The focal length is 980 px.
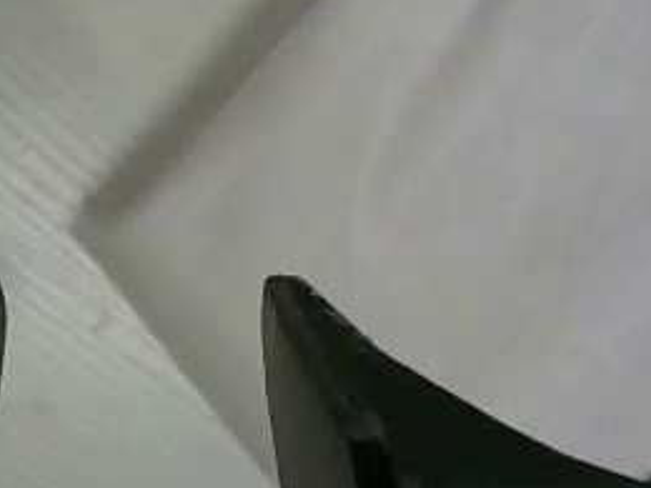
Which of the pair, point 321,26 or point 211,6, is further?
point 321,26

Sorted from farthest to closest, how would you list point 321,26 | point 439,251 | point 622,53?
point 622,53
point 439,251
point 321,26

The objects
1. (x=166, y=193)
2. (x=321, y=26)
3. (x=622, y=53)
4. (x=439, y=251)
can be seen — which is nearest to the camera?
(x=166, y=193)

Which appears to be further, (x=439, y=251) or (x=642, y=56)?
(x=642, y=56)

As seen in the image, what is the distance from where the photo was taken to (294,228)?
230 millimetres

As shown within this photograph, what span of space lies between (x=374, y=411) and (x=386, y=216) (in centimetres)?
16.0

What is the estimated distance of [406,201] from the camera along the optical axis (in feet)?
0.834

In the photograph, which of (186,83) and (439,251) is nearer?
(186,83)

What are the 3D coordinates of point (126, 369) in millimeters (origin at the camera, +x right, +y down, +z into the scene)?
(-42, 26, 203)

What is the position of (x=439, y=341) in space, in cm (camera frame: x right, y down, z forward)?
(2.9, 2.5, 26.7)

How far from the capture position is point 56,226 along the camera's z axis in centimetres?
18.9

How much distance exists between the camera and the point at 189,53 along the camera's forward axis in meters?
0.206

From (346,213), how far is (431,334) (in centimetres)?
4.5

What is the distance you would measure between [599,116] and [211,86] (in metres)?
0.141

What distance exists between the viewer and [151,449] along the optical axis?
20.9cm

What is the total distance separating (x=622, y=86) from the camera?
312mm

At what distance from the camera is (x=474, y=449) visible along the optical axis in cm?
8.4

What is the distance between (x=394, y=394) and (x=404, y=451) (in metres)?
0.015

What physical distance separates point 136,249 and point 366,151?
6.9 cm

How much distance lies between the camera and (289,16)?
224mm

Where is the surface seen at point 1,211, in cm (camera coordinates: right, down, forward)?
(-6.2, -0.6, 18.1)

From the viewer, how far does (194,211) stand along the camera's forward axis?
0.211 meters

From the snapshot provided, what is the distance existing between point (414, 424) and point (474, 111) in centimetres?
18.8
